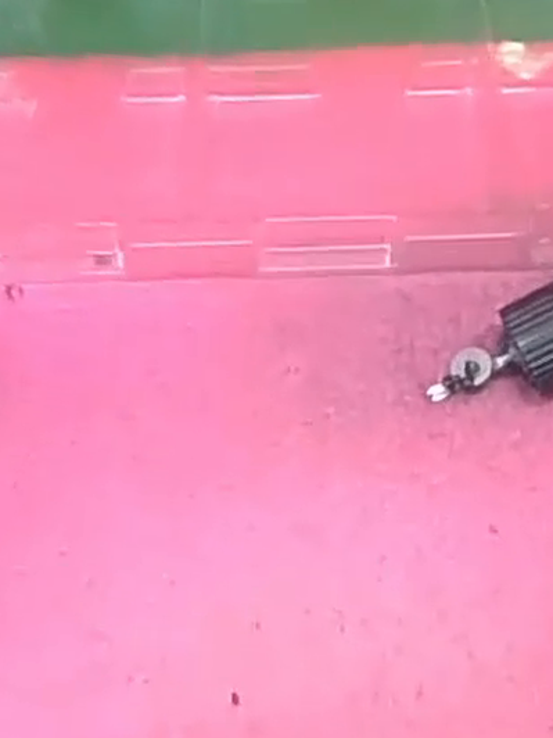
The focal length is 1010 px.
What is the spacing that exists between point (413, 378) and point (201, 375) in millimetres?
75

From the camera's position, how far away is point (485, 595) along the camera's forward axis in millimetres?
324

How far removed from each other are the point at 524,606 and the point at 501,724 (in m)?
0.036

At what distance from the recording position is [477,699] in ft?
1.021

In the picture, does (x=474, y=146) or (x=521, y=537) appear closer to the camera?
(x=521, y=537)

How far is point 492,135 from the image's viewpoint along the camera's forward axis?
400mm

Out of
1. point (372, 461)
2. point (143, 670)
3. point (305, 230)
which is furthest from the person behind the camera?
point (305, 230)

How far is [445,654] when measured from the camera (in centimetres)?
31.7

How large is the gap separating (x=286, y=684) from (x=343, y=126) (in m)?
0.214

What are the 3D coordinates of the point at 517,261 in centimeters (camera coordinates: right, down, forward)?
(8.9, -4.0, 37.6)

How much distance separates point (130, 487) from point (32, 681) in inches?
2.64

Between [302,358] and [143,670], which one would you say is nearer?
[143,670]

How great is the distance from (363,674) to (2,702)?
0.361 feet

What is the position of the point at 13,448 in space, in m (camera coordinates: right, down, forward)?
(-0.090, 0.027, 0.341)

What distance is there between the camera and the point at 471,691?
312mm

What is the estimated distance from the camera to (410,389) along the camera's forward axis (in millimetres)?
355

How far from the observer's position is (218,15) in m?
0.430

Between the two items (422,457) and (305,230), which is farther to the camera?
(305,230)

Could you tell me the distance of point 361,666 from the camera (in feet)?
1.034

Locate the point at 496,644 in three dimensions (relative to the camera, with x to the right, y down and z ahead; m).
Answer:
(0.068, 0.085, 0.318)

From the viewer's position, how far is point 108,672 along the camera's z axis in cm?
31.0

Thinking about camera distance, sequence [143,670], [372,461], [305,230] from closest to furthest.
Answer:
[143,670] < [372,461] < [305,230]

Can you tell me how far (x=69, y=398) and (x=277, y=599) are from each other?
0.100 meters
